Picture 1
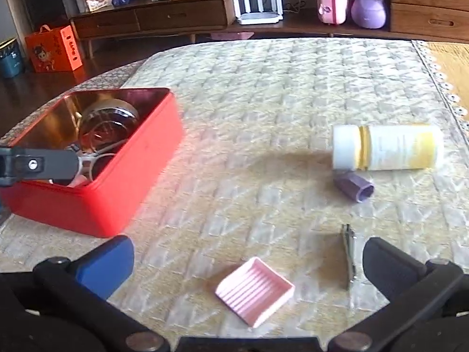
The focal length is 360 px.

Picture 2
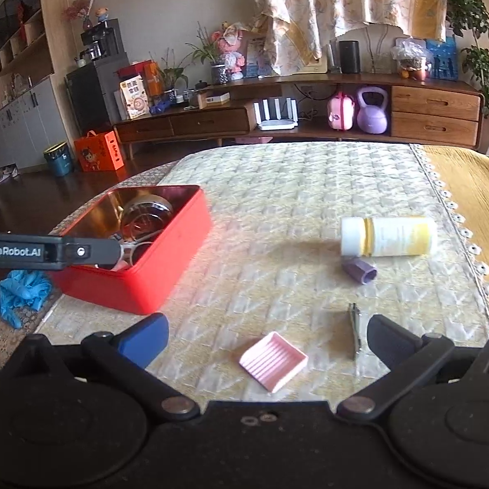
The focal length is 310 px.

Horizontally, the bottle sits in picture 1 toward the right.
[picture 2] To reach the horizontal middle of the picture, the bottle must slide left.
